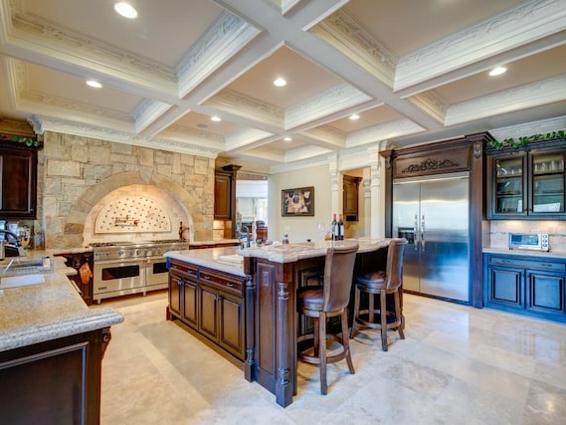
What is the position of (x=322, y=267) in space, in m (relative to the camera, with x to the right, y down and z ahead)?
(0.40, 0.54, 2.79)

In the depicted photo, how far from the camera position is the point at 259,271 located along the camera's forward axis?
7.74ft

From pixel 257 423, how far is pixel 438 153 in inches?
179

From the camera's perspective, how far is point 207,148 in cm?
583

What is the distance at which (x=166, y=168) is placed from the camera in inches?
215

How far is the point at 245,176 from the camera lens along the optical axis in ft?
32.6

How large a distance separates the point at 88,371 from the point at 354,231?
21.6 ft

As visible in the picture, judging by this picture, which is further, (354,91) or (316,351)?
(354,91)

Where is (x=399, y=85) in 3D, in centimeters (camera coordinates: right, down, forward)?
(127, -138, 305)

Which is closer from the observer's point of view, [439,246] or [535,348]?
[535,348]

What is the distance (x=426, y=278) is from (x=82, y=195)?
5778 mm

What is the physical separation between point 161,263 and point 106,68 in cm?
323

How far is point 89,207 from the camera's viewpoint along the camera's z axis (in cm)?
467

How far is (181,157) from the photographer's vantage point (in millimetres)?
5663

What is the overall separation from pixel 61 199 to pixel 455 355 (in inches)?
219

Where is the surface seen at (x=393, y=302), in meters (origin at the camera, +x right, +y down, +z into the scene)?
(1.39, 1.13, 3.53)

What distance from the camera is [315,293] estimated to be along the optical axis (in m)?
2.36

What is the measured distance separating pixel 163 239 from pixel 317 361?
4457 millimetres

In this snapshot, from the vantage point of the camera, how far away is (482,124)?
423 cm

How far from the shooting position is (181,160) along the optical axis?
223 inches

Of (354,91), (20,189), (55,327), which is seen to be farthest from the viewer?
(20,189)

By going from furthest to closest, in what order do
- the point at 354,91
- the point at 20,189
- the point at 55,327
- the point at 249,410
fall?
1. the point at 20,189
2. the point at 354,91
3. the point at 249,410
4. the point at 55,327

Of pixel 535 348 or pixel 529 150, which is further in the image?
pixel 529 150
